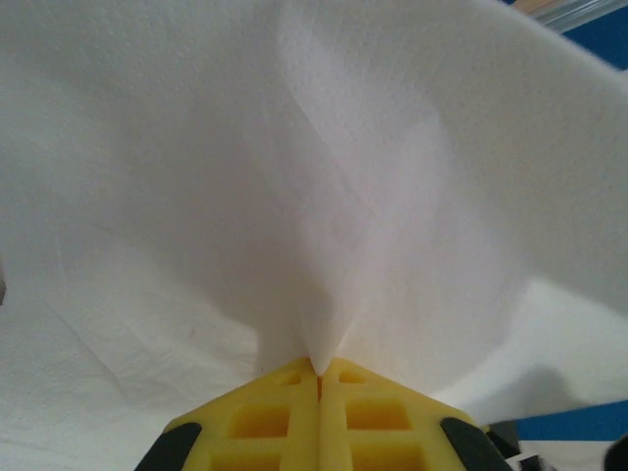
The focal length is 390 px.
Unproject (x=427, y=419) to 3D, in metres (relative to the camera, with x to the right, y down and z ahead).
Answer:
(0.019, 0.030, 0.063)

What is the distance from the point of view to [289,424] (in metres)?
0.064

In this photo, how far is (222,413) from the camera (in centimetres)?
6.6

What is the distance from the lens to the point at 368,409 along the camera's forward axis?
0.071 metres

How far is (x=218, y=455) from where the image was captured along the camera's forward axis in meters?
0.057

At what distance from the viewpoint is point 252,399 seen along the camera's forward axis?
71 mm

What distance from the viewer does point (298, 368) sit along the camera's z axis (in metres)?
0.084

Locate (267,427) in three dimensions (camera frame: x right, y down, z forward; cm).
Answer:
(-0.9, 3.6, 7.2)

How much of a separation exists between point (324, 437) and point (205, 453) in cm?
1.8

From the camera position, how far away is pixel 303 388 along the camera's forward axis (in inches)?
2.95

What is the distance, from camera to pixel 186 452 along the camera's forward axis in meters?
0.055

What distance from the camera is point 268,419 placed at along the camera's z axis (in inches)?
2.83

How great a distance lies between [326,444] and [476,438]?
2.3 centimetres

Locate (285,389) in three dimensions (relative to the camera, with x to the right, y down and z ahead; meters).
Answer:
(-0.006, 0.030, 0.075)
